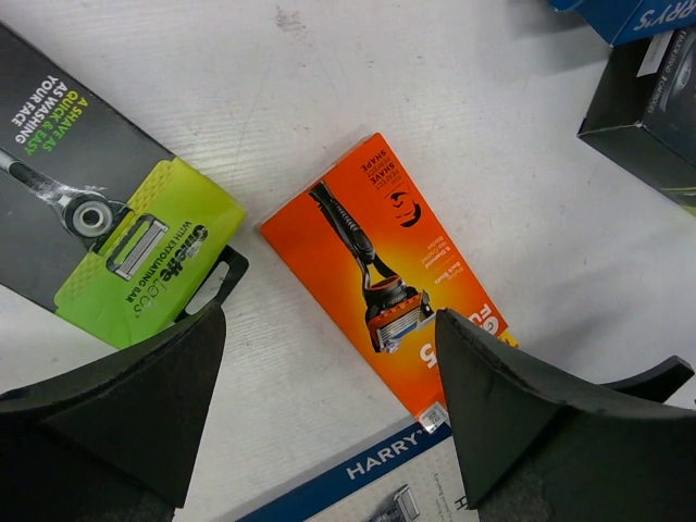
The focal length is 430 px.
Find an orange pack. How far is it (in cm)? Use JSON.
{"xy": [361, 238], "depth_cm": 28.0}
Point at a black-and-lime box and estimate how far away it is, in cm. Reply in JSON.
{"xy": [114, 228], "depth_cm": 20.8}
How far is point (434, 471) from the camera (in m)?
0.312
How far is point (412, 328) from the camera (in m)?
0.302
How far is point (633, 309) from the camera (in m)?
0.400
